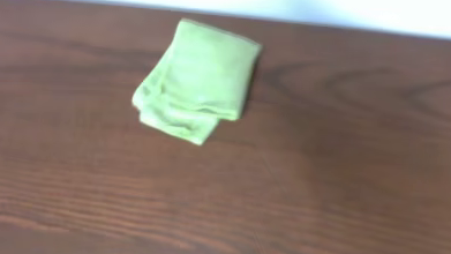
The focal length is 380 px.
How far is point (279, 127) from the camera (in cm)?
52.7
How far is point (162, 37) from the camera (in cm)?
57.1
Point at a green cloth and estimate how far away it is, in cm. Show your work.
Pixel: (190, 92)
Endpoints: (175, 135), (215, 28)
Span in the image = √((215 - 175)² + (135 - 28)²) = 114 px
Physical span ≈ 16.6 cm
Distance from the camera = focal length · physical span / span in the image = 380 · 16.6 / 114 = 55.3 cm
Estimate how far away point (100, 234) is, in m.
0.48
